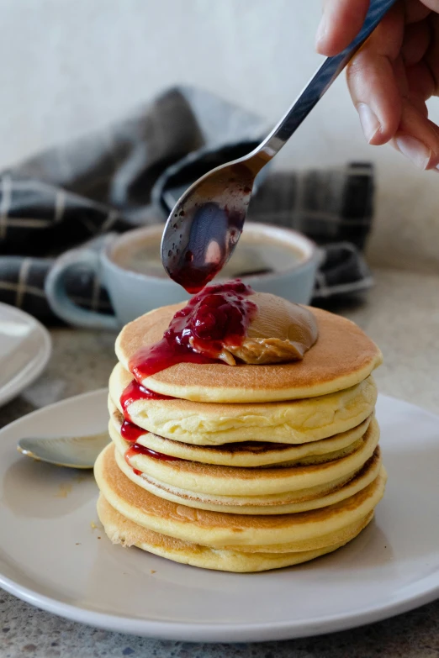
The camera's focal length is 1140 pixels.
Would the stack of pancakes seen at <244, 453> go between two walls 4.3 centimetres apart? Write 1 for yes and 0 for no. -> 0
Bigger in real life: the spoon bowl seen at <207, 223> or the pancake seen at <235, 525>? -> The pancake.
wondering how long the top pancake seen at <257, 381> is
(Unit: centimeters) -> Roughly 9.5 centimetres.
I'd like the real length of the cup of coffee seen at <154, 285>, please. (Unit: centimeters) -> Roughly 15.5 centimetres.
